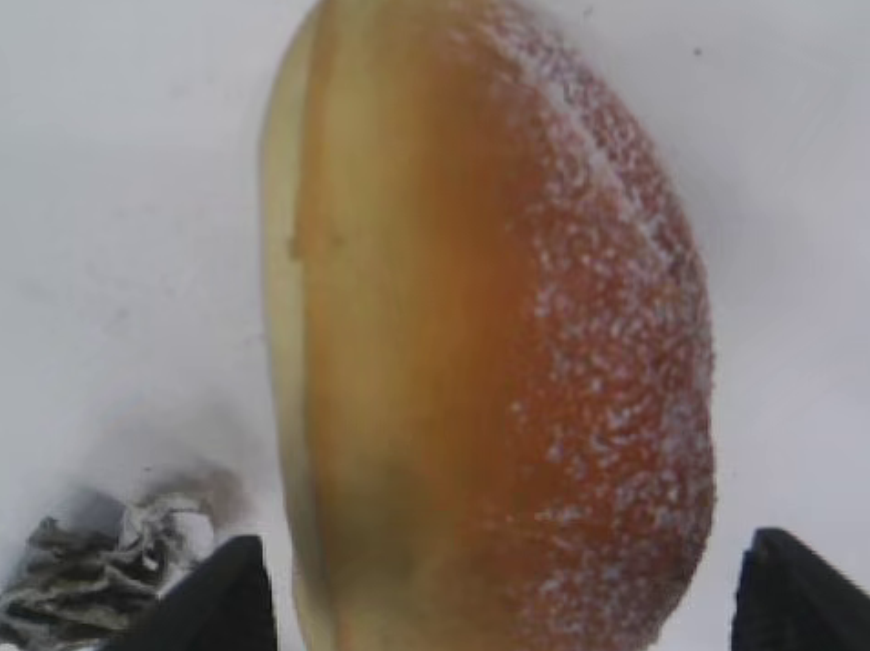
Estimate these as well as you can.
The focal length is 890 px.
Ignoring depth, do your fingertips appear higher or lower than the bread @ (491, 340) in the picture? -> lower
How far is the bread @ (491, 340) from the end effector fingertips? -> ~39 mm
